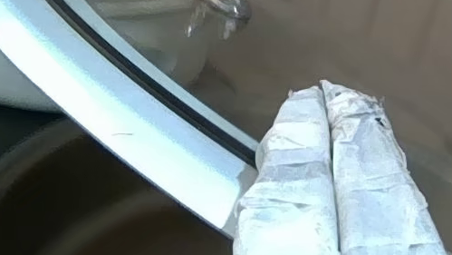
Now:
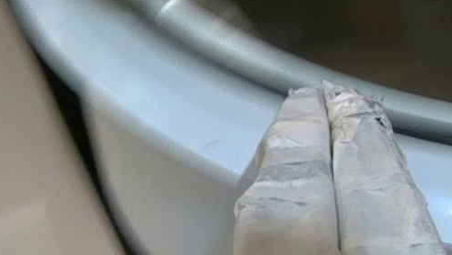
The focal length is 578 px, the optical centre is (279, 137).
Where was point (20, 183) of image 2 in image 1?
out of view
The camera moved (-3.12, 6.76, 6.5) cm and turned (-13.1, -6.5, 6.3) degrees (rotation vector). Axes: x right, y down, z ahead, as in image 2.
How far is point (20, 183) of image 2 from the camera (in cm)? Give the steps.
Same point in image 1: out of view, so can't triangulate
Estimated depth: about 27.9 cm
